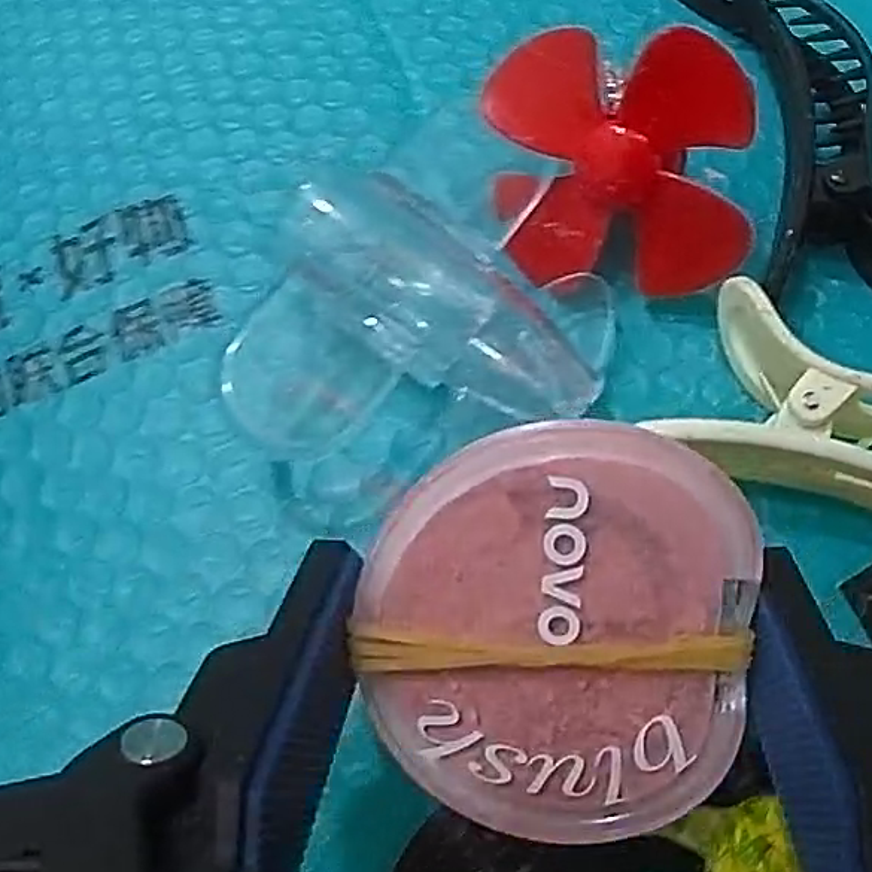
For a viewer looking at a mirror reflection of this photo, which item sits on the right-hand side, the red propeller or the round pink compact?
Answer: the round pink compact
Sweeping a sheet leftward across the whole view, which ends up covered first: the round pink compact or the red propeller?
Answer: the red propeller
